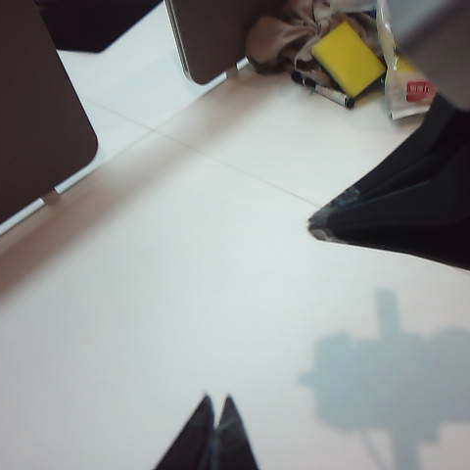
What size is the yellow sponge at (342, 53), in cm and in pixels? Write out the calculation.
Physical size ≈ 10.4 cm
Opposite edges: (326, 34), (369, 84)
Apparent size = √((369 - 326)² + (84 - 34)²) = 66 px
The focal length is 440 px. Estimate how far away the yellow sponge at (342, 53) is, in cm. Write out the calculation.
Depth = focal length · physical size / apparent size = 440 · 10.4 / 66 = 69.3 cm
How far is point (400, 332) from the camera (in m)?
0.45
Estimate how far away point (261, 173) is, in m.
0.65
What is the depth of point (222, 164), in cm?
67.3
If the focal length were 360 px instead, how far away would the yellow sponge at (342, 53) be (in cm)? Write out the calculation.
Depth = focal length · physical size / apparent size = 360 · 10.4 / 66 = 56.7 cm
